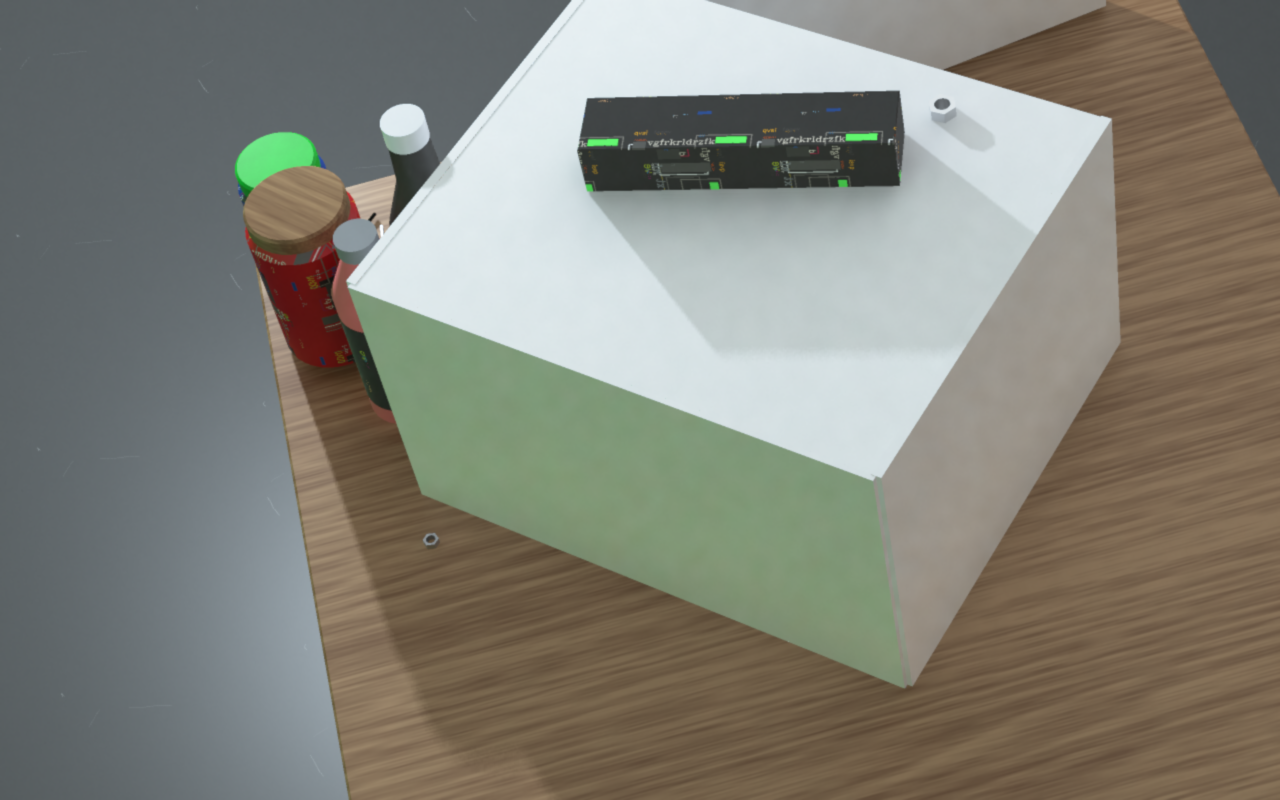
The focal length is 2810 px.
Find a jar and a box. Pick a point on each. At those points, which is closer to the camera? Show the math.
Jar: pixel (301, 257), depth ≈ 194.3 cm
Box: pixel (742, 141), depth ≈ 175.4 cm
Comparison: 175.4 < 194.3
Closer: box
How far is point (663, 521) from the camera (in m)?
1.792
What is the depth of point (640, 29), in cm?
189.0
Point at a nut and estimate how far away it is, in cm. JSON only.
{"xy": [942, 103], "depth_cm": 179.7}
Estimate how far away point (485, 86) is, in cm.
318.0
